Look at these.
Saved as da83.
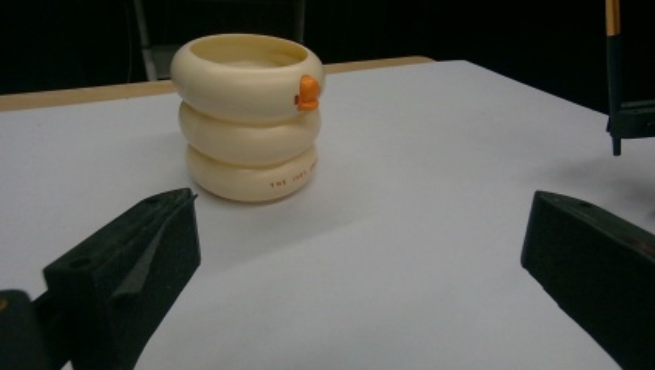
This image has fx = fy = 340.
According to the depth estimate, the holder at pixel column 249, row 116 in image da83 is 0.205 m from the camera.
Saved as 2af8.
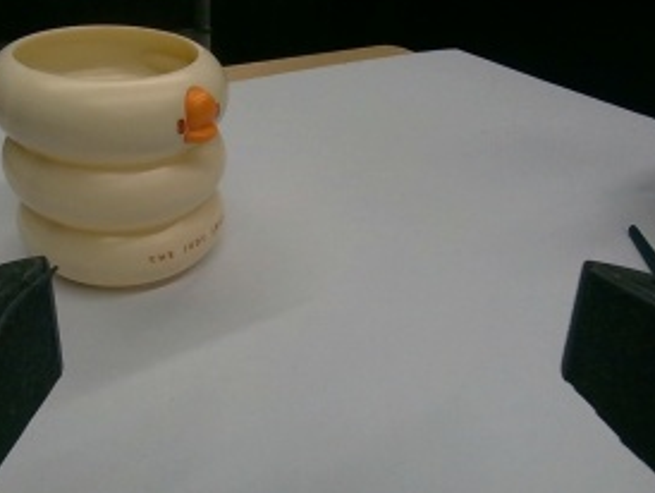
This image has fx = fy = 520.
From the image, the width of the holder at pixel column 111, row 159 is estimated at 0.096 m.
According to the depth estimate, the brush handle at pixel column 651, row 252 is 0.308 m from the camera.
